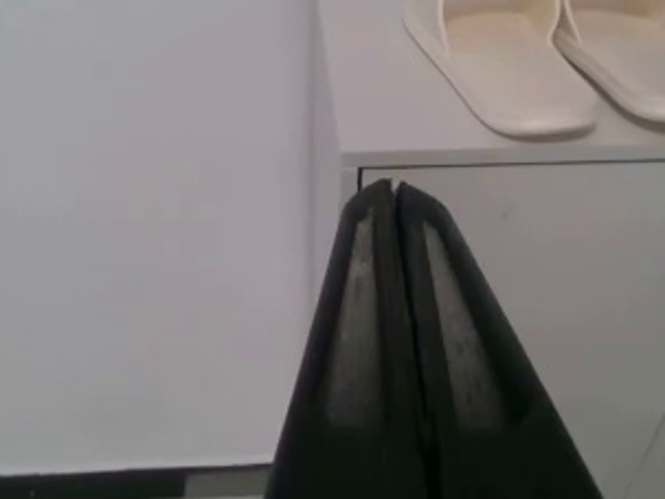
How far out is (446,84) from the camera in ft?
1.258

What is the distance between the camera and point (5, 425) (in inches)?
32.40

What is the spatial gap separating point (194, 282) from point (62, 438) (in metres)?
0.294

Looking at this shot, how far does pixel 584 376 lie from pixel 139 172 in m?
0.402

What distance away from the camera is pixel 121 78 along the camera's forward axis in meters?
0.576

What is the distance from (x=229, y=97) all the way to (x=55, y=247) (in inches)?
8.93

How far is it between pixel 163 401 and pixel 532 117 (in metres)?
0.608

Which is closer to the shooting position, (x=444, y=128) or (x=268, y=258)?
(x=444, y=128)

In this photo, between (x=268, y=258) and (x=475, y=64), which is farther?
(x=268, y=258)

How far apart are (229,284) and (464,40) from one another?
396mm

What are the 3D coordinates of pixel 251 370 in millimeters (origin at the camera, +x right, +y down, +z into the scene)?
(-90, 133, 798)

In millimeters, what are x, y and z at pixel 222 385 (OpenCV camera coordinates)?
(-124, 153, 813)

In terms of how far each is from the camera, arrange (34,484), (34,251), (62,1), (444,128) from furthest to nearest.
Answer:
(34,484) > (34,251) > (62,1) > (444,128)

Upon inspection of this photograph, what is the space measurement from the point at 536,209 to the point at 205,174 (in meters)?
0.351

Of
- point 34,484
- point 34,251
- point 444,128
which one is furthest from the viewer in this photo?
point 34,484

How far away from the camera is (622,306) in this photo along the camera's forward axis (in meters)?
0.421

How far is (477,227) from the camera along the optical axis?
36.5 cm

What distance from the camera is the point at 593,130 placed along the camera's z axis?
0.353m

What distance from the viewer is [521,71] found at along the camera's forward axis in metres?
0.372

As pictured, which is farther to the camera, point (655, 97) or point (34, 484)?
point (34, 484)

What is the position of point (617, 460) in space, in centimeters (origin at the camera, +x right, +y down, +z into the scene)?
(21.6, 15.9, 54.2)

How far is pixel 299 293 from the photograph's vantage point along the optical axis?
730mm

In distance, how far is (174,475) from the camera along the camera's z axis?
896mm
